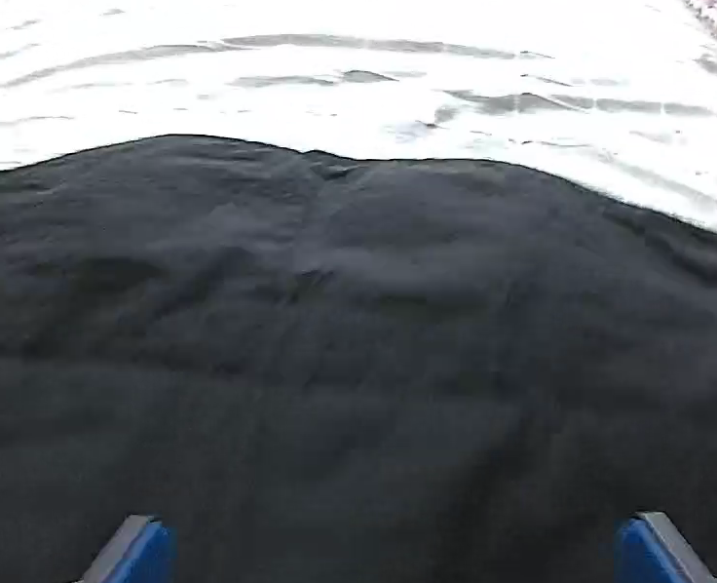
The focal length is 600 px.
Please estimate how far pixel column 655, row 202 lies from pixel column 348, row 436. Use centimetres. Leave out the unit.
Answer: 28.0
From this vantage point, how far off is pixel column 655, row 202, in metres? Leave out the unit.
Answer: 0.361
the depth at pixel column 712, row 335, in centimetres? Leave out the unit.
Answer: 21.1
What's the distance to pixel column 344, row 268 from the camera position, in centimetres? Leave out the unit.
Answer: 25.4
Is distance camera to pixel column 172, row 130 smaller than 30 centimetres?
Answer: nope
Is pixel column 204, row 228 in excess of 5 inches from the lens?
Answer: yep
